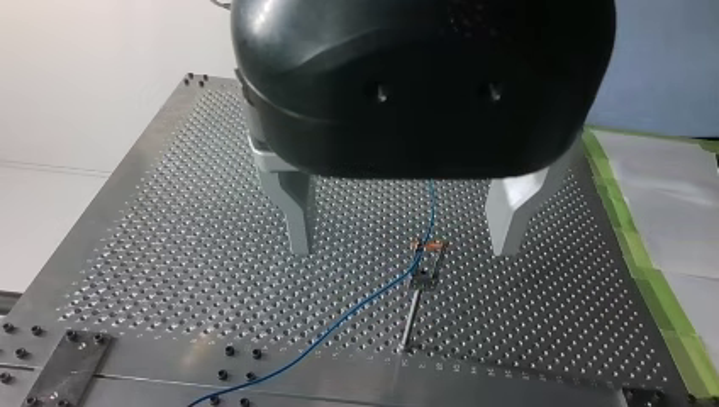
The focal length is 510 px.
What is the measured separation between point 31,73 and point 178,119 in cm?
100.0

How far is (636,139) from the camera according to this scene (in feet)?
3.570

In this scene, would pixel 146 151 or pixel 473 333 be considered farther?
pixel 146 151

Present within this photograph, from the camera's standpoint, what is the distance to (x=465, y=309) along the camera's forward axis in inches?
26.03

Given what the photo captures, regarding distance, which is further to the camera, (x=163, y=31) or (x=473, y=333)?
(x=163, y=31)

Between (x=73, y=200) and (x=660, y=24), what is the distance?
5.788 ft

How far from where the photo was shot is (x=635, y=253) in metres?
0.787

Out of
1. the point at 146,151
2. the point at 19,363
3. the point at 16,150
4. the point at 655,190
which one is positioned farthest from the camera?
the point at 16,150

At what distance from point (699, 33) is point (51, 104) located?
5.916ft

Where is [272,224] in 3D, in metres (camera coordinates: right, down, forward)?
(-0.136, 0.007, 0.750)

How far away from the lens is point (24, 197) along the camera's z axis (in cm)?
173.7

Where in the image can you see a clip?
(424, 273)

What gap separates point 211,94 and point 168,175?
0.286m

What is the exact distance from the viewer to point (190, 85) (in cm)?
104.9

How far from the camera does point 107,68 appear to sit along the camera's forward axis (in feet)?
5.183

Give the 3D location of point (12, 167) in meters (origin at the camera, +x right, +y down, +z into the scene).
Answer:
(-1.263, -0.188, 1.849)

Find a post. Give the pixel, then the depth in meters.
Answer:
[411, 312], 0.569 meters

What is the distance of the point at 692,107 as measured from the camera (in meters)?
1.129

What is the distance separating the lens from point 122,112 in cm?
167.9
